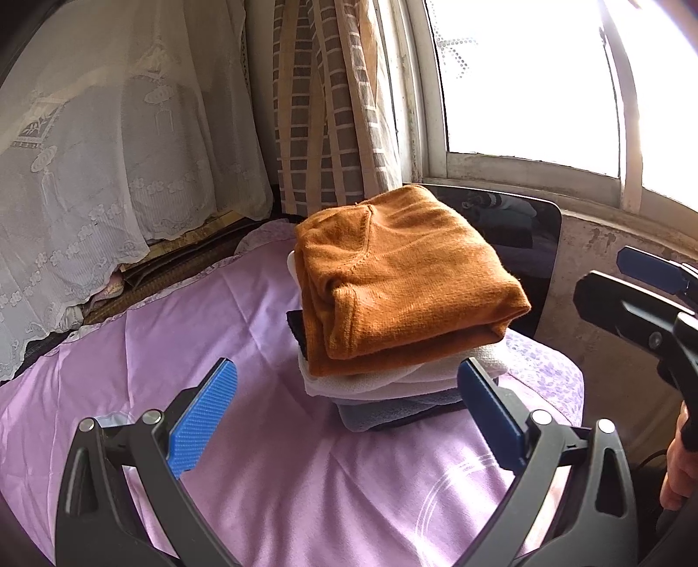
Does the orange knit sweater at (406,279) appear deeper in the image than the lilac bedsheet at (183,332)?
No

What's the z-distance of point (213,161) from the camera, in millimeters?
Approx. 666 millimeters

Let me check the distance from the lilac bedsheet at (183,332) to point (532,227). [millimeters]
Approx. 713 millimeters

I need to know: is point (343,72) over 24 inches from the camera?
No

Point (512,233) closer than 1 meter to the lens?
Yes

